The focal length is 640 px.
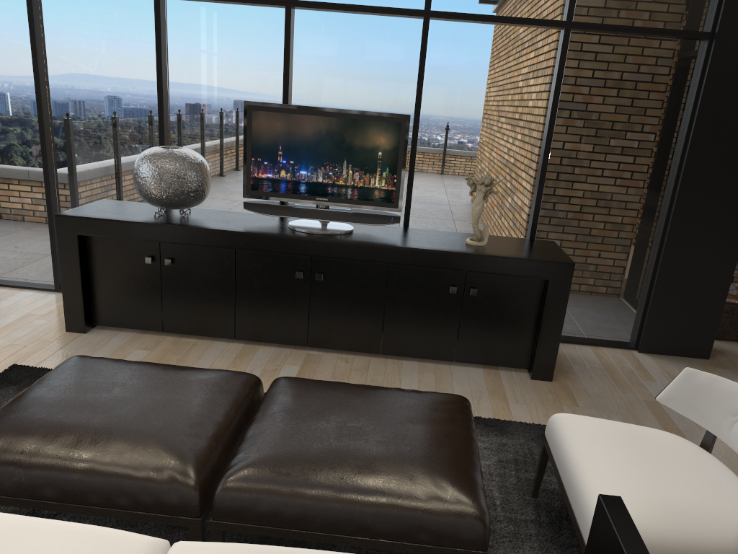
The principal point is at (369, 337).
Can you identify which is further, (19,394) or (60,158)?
(60,158)

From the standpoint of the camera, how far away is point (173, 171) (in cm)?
372

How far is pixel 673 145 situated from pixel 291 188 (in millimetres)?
2456

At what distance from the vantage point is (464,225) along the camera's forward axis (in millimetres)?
4361

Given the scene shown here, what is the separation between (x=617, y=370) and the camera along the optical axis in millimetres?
4126

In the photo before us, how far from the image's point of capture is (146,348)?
3861 millimetres

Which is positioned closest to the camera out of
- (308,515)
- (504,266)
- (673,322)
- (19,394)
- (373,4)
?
(308,515)

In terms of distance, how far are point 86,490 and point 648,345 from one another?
3.82 meters

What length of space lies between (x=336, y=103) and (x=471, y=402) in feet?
7.01

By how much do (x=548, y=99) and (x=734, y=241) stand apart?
1532 mm

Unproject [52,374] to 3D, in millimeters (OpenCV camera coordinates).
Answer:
(-1182, 137, 2379)

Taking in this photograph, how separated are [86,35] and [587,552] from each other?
4.32 metres

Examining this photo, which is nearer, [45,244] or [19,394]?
[19,394]

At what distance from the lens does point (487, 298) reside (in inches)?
150

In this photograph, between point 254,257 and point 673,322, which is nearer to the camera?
point 254,257

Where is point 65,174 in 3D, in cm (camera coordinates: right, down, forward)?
(-212, -114, 445)

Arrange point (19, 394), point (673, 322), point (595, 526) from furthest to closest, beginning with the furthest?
point (673, 322)
point (19, 394)
point (595, 526)

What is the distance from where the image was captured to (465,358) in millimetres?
3945

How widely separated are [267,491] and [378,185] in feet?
7.98

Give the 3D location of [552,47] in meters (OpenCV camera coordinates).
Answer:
(1.14, -1.80, 3.94)

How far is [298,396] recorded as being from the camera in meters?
2.34

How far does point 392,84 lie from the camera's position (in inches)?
161

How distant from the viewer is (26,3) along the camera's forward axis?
4.09m
